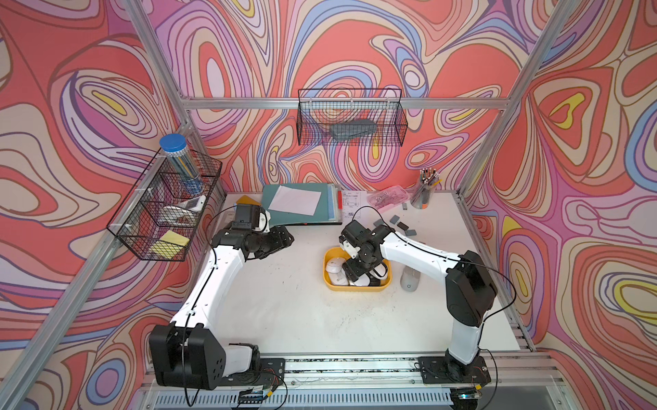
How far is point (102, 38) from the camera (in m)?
0.61
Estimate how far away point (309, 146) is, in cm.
107.8
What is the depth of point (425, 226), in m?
1.11
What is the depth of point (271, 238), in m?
0.72
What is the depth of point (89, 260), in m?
0.57
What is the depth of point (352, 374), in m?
0.76
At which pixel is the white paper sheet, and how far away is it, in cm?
(289, 200), 116.6 cm
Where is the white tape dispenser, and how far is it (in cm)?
(184, 213), 71.8 cm
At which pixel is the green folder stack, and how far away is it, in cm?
(328, 210), 112.4 cm
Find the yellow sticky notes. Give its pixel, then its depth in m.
(171, 243), 0.641 m
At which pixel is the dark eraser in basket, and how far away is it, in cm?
(340, 131), 90.4 cm
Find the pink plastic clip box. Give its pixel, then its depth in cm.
(385, 199), 119.5 cm
